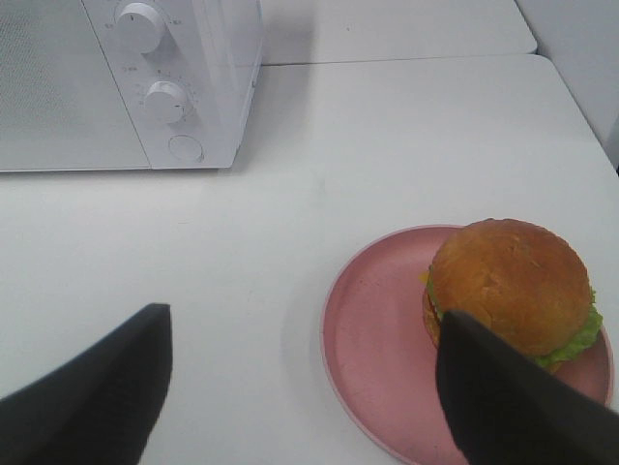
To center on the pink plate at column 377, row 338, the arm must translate right.
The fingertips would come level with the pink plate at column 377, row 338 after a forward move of 22.6 cm.
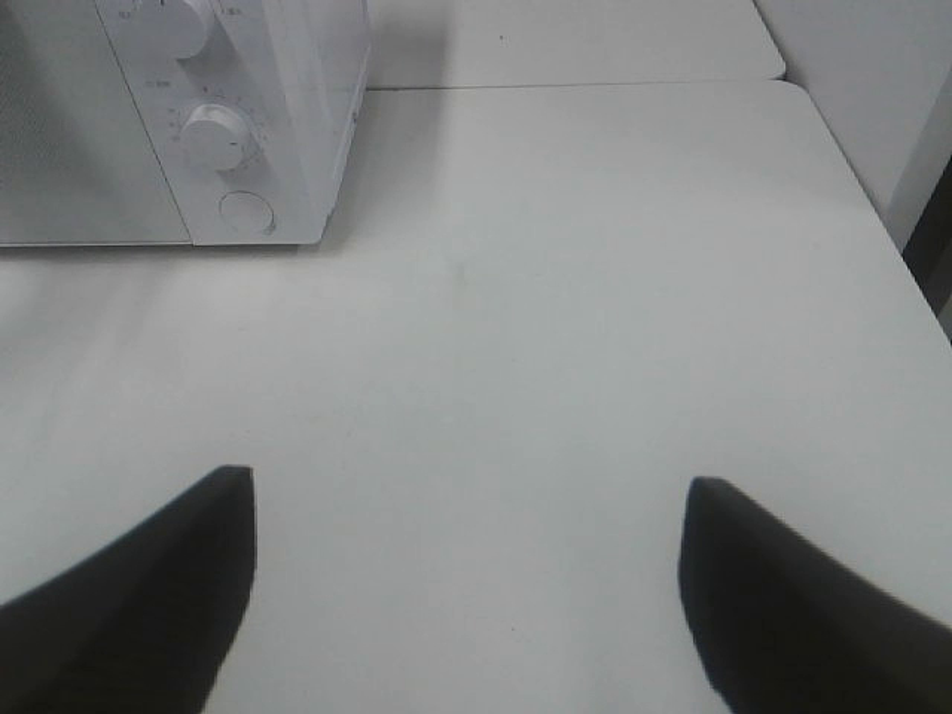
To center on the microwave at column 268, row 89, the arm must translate left.
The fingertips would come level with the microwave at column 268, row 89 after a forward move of 36.7 cm.
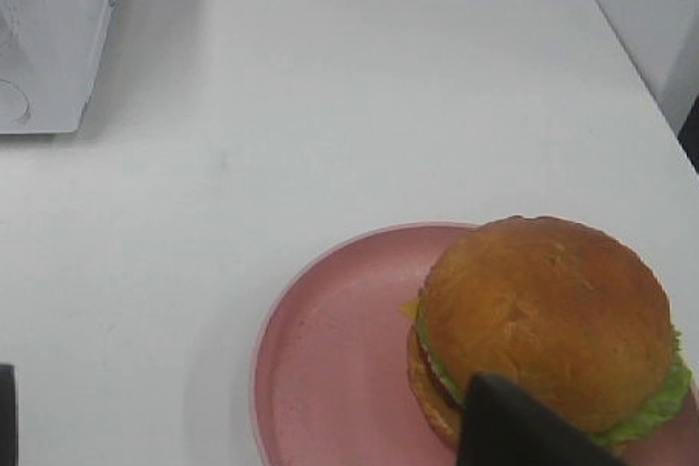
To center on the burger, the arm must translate right.
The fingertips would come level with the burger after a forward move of 15.5 cm.
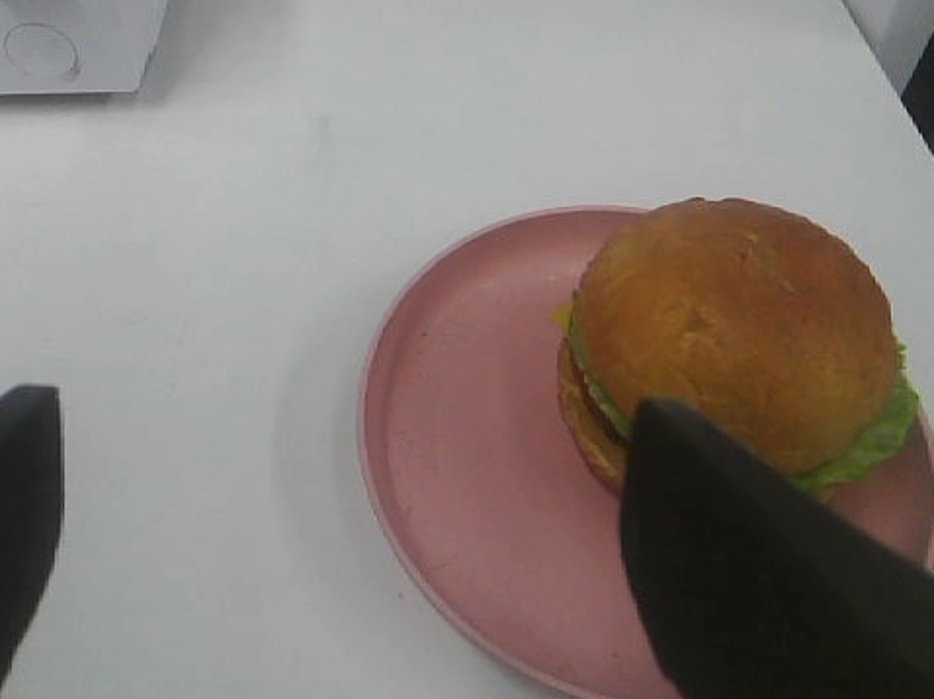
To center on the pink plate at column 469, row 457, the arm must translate right.
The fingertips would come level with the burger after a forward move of 15.5 cm.
